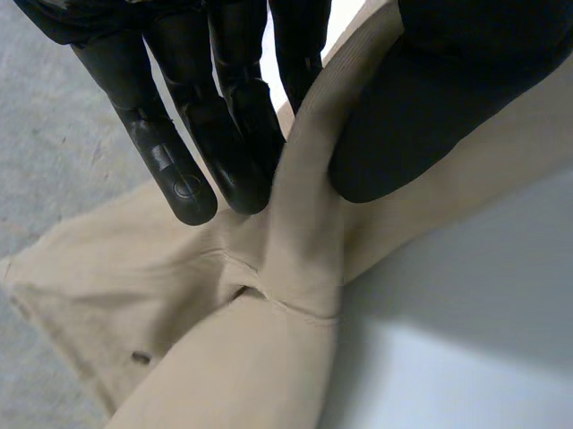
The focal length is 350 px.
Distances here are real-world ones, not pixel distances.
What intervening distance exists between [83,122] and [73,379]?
0.324m

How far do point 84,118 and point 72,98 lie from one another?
0.088 feet

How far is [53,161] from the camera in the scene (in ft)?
1.402

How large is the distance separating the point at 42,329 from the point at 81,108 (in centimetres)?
27.5

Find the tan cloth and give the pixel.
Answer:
(300, 232)

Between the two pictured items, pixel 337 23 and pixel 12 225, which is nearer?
pixel 337 23

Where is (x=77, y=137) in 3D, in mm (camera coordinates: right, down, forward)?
(-265, -102, 440)

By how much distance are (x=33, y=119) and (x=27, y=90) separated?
0.112 feet

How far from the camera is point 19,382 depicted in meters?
0.410

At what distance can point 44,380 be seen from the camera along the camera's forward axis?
421 millimetres

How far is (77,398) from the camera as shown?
437 mm

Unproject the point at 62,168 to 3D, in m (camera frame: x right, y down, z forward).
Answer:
(-0.279, -0.061, 0.432)

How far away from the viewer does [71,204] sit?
43.6 centimetres

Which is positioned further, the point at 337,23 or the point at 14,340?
the point at 14,340

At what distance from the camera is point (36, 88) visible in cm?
42.0

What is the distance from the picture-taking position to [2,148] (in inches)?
15.89

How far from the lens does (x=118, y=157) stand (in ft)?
1.518
